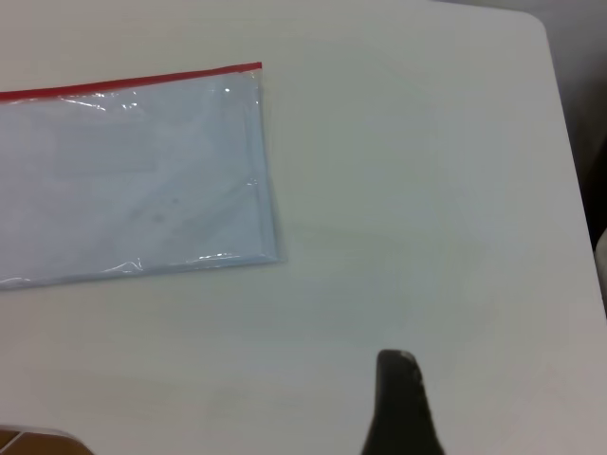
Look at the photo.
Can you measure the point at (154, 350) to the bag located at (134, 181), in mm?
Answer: About 173 mm.
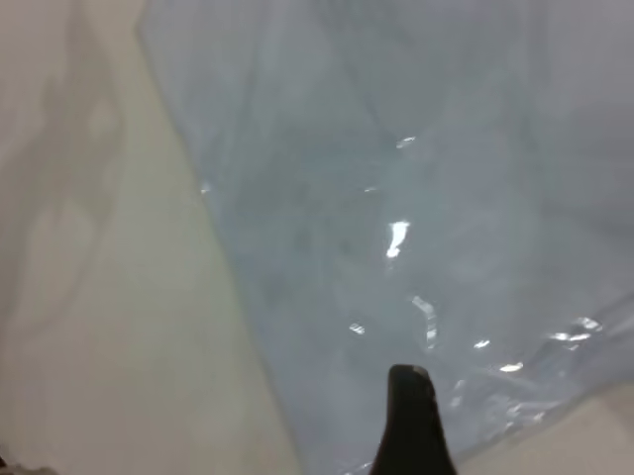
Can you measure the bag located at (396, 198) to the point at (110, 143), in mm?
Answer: About 227 mm.
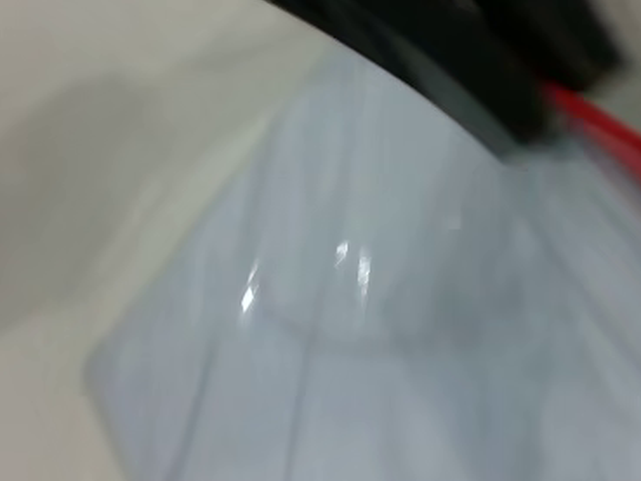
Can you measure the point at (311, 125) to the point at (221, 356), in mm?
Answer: About 79 mm.
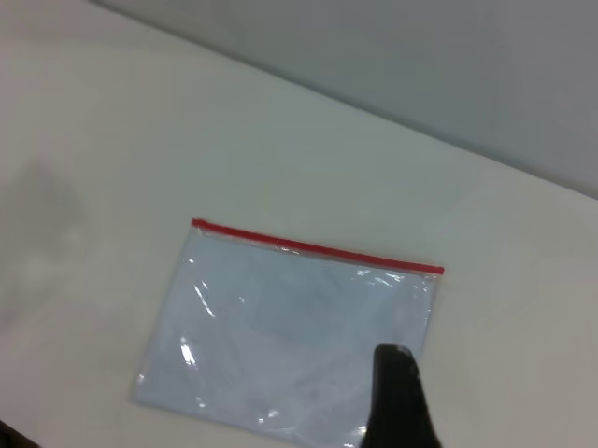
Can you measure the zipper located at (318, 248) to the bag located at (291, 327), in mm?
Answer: About 105 mm.
